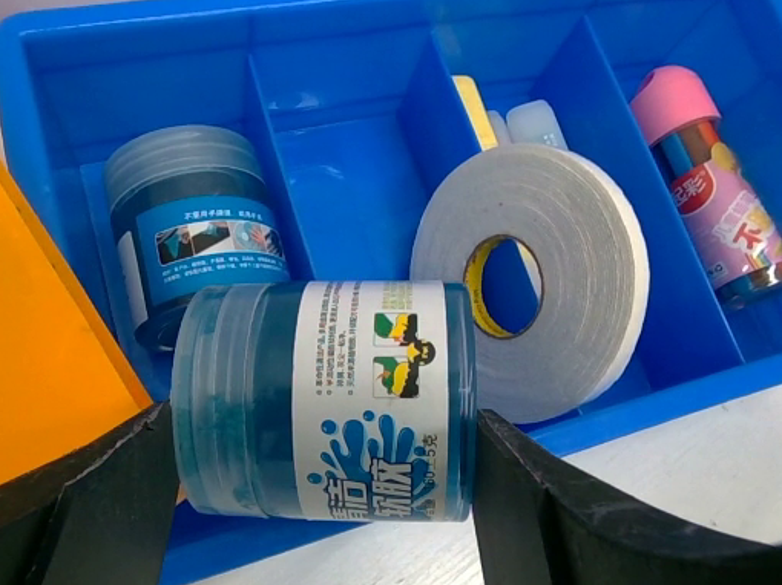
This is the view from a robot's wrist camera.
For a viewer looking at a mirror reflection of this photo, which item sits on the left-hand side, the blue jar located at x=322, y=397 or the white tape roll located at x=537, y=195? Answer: the white tape roll
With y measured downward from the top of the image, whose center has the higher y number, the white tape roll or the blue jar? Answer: the blue jar
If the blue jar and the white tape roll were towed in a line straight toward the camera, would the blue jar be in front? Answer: yes
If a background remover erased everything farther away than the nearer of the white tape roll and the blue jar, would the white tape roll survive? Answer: no
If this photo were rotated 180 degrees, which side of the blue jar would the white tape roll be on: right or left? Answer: left
